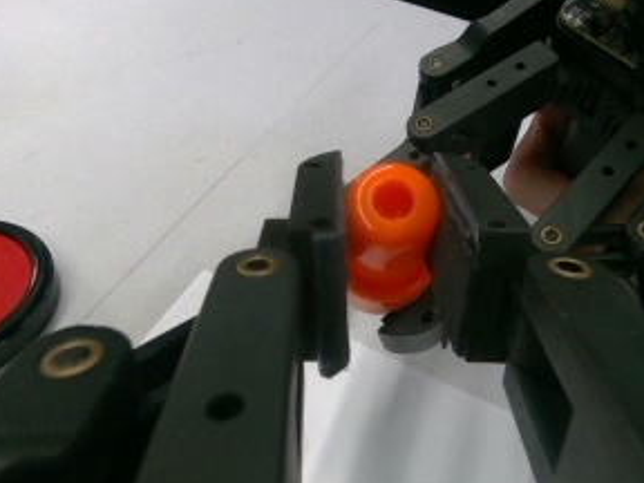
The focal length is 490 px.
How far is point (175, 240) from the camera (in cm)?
21.5
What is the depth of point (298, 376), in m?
0.064
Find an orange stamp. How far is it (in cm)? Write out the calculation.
Position in the image: (387, 235)
Edges: (391, 161), (397, 309)
Apparent span = √((397 - 391)² + (309 - 161)²) = 148 px
Physical span ≈ 3.1 cm
Depth = focal length × physical span / apparent span = 490 × 3.1 / 148 = 10.3 cm
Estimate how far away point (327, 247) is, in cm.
7.8
